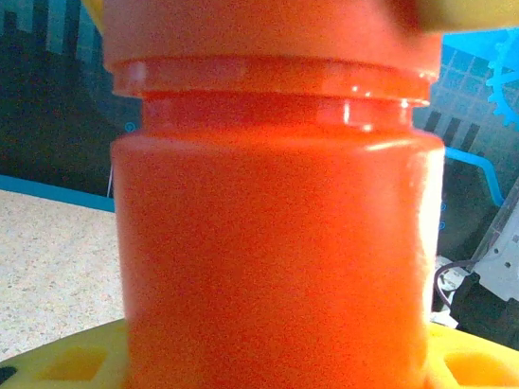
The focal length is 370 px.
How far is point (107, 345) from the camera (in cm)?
7.1
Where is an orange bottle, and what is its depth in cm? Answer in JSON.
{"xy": [277, 197], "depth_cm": 4.9}
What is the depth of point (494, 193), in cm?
74.4
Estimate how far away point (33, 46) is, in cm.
54.9
